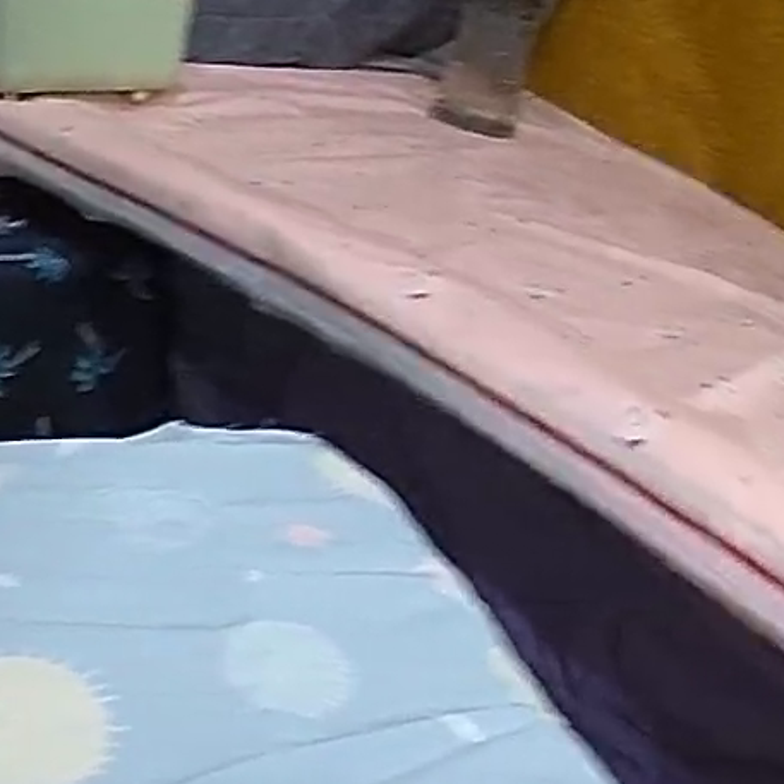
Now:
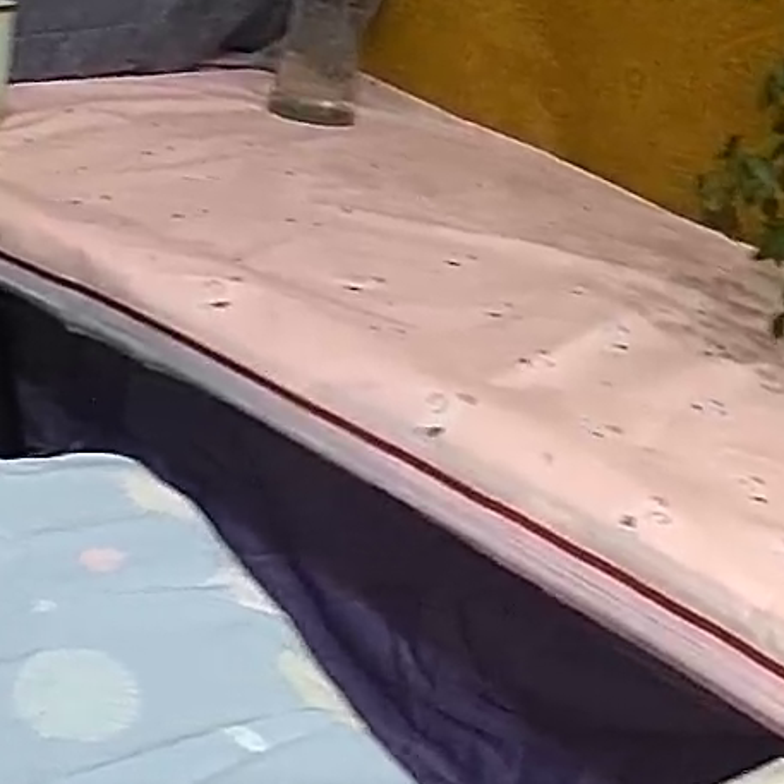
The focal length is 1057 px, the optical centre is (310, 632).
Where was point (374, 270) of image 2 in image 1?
[555, 281]
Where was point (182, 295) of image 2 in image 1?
[380, 283]
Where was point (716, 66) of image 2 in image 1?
out of view
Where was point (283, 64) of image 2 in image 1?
[448, 72]
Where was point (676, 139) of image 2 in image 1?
out of view
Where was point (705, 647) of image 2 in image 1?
out of view
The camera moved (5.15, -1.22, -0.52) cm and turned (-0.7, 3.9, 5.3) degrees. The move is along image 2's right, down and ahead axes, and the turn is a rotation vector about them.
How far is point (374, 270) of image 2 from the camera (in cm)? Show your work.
In image 1: (555, 281)
Lens distortion: too large to triangulate
Estimated depth: about 66.6 cm
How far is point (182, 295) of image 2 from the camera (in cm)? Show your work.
In image 1: (380, 283)
Lens distortion: too large to triangulate
Estimated depth: about 55.3 cm
